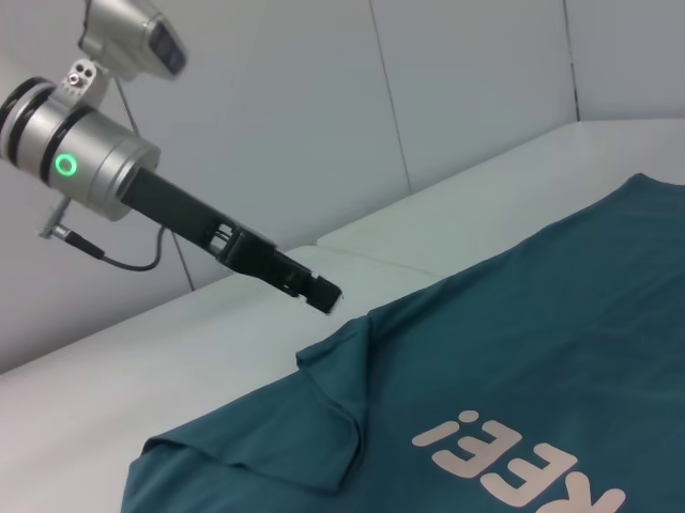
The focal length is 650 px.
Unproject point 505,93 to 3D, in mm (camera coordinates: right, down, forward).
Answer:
(272, -289, 1134)

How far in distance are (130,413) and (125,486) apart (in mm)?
132

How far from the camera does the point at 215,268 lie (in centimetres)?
92.5

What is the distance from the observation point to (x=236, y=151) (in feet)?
2.984

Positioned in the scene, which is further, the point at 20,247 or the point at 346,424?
the point at 20,247

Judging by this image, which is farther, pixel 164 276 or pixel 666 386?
pixel 164 276

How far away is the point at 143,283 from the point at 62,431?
11.96 inches

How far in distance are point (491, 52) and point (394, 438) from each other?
32.79 inches

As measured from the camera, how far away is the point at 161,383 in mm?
643

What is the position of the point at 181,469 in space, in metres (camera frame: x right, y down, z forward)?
(-0.123, 0.155, 0.479)

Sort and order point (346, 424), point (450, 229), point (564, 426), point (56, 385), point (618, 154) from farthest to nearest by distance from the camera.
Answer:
point (618, 154) → point (450, 229) → point (56, 385) → point (346, 424) → point (564, 426)

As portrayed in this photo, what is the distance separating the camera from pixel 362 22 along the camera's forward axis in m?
0.973

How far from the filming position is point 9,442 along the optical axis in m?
0.609

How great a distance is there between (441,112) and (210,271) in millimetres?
461

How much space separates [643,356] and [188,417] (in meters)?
0.369

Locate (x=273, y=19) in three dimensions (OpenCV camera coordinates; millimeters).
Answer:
(-105, -332, 905)

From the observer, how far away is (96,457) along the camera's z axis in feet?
1.782

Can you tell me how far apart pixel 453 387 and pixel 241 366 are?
0.230 m

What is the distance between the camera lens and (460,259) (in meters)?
0.739

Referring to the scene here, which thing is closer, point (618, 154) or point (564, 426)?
point (564, 426)

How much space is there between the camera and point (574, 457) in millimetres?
390

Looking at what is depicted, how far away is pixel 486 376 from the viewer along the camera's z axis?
0.496 metres

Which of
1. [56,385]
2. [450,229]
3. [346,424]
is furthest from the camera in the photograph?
[450,229]
